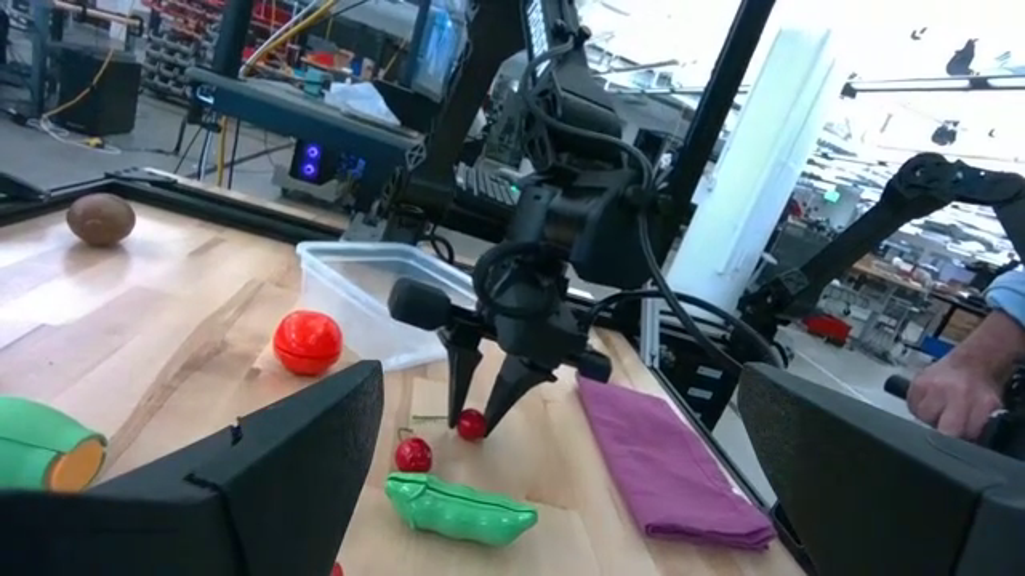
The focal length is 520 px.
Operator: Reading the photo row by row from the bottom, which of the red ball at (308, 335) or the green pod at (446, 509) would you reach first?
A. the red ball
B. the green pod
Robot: B.
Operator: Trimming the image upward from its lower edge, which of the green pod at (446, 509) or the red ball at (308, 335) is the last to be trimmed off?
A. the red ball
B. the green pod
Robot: A.
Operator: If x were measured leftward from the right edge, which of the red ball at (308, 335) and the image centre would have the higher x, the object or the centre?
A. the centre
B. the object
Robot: B.
